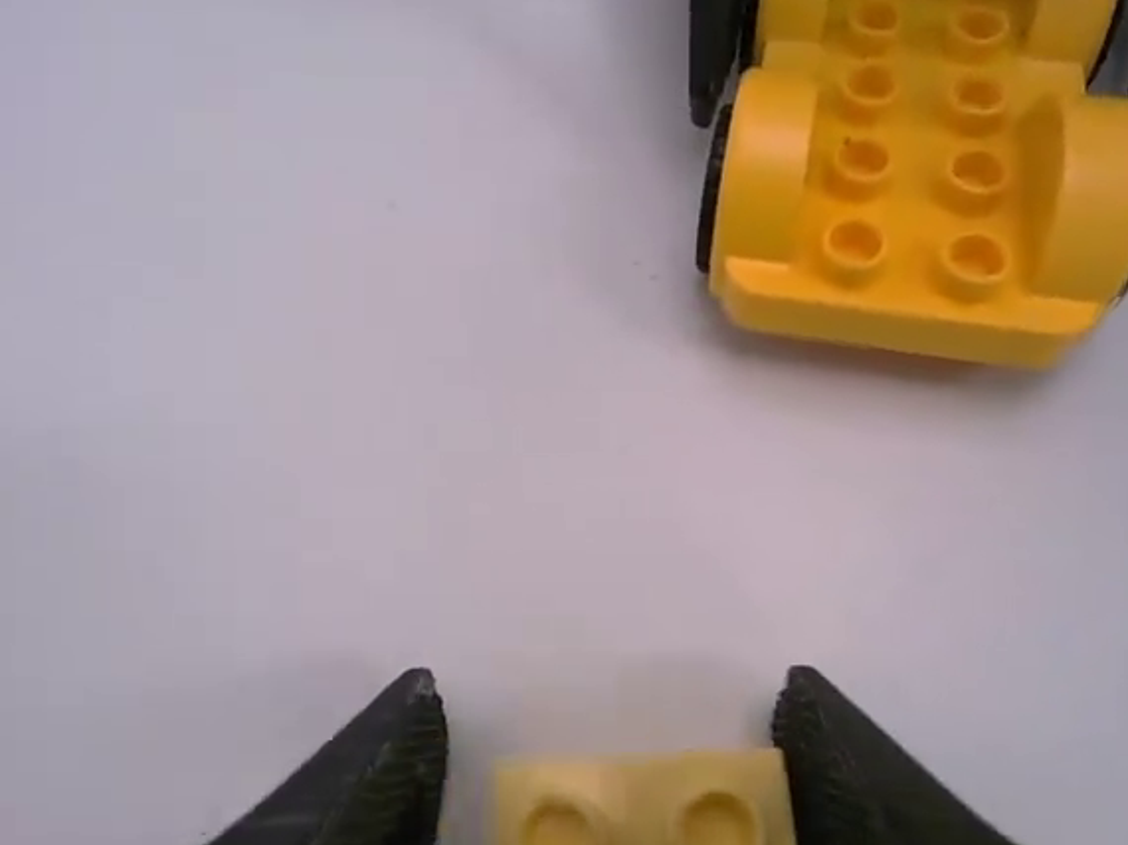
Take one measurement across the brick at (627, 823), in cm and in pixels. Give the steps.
Actual size ≈ 3.1 cm
Edges: (493, 823), (792, 823)
Size in the image = 792 - 493 = 299 px
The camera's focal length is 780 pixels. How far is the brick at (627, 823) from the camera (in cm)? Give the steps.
Distance = focal length × actual size / size in the image = 780 × 3.1 / 299 = 8.1 cm
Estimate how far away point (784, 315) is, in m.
0.110
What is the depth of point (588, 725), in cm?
10.4
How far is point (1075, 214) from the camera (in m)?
0.099
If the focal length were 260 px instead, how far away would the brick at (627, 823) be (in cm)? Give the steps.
Distance = focal length × actual size / size in the image = 260 × 3.1 / 299 = 2.7 cm
